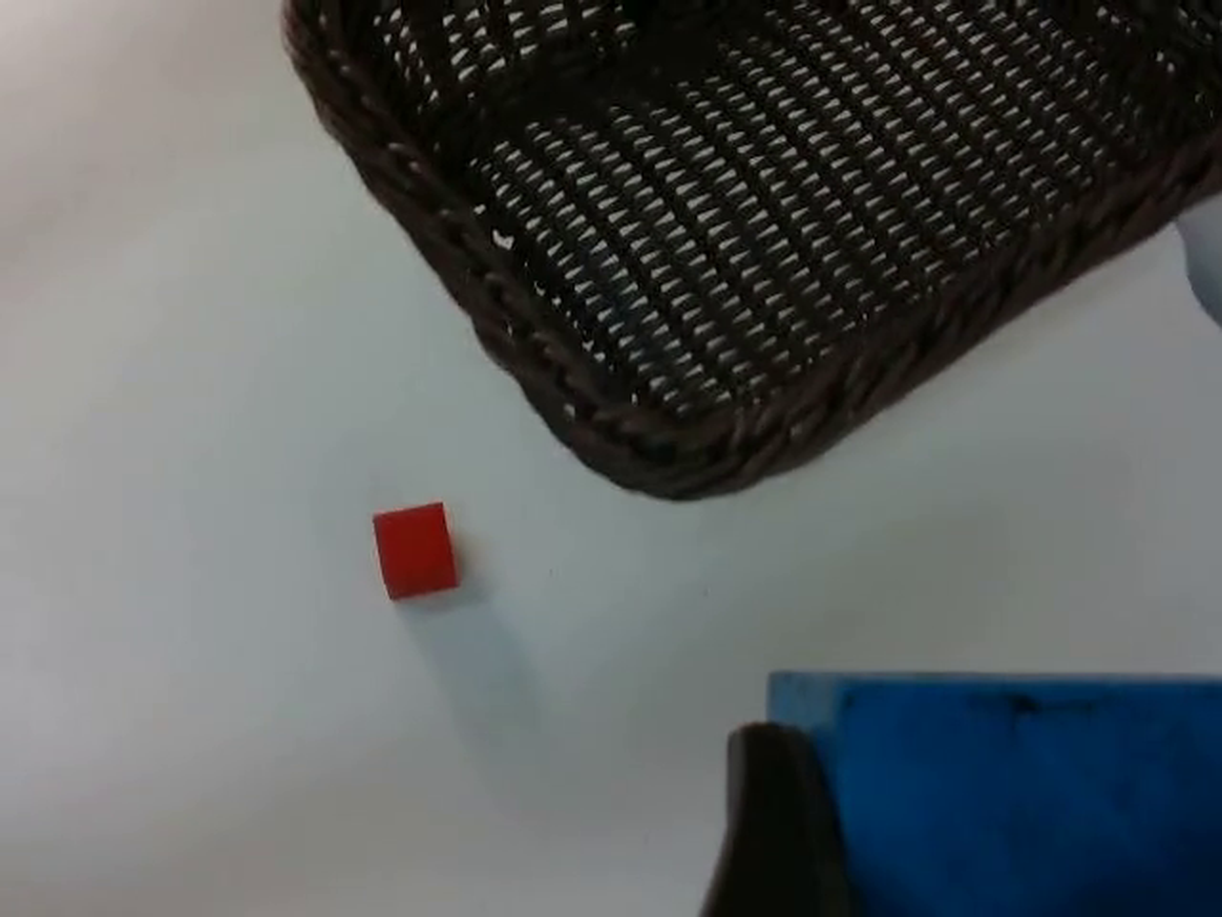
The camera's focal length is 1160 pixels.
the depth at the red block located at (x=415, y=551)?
47.3cm
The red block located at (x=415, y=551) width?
3.0cm
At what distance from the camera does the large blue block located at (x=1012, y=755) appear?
9.4cm
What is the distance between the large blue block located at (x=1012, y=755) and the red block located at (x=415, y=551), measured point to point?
39.5cm
